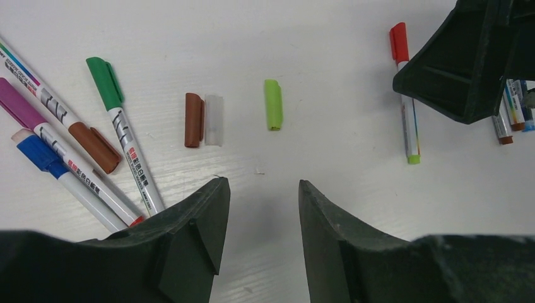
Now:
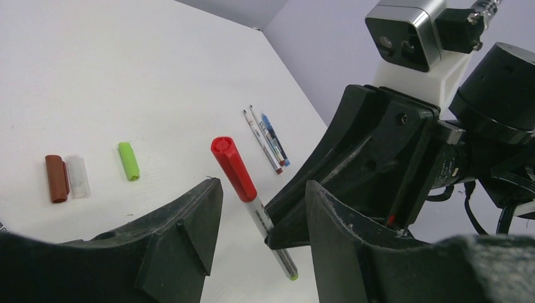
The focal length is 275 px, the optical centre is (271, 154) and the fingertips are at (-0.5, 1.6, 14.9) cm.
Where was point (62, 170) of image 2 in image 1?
[199, 112]
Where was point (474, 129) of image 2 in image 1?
out of view
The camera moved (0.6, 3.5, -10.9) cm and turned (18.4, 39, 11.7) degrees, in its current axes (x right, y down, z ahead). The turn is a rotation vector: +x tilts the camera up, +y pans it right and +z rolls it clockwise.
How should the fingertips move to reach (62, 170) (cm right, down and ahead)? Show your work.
Same point in image 1: (199, 112)
Lens distortion: small
With the camera's turn undone = (199, 112) rotated by (-18.4, -39, -11.7) degrees = (-110, 262)
Parallax in x = -110 - 62 = -172 px
Pixels from centre = -110 - 271 = -381 px
Depth = (focal length * move right - pixels from centre * move ahead) / parallax = (275 * 0.6 - (-381) * (-10.9)) / (-172) = (165 - 4152.9) / (-172) = -3987.9 / (-172) = 23.2 cm
Right of the camera ≈ -17.9 cm
Down from the camera ≈ 1.4 cm
Offset = (right, down, depth) - fingertips = (-17.9, 1.4, 23.2) - (-0.5, 1.6, 14.9) = (-17.4, -0.2, 8.3) cm
Between the fingers? no
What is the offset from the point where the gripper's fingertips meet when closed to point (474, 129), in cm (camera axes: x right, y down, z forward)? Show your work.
Same point in image 1: out of view, so can't triangulate
Depth ≈ 20.2 cm
Right of the camera ≈ 15.2 cm
Down from the camera ≈ -1.9 cm
Offset = (right, down, depth) - fingertips = (15.2, -1.9, 20.2) - (-0.5, 1.6, 14.9) = (15.7, -3.5, 5.3) cm
Between the fingers? no
